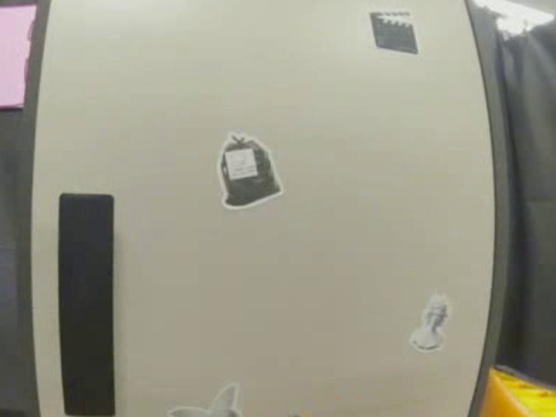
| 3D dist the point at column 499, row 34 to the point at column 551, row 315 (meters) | 0.899 |
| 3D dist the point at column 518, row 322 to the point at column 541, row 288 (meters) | 0.117 |
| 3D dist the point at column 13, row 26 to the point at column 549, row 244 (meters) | 1.517 |
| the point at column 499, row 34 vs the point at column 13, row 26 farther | point at column 499, row 34 |
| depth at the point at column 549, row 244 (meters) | 1.039 |
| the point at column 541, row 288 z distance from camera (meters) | 1.046 |
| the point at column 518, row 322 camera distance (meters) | 1.072 |
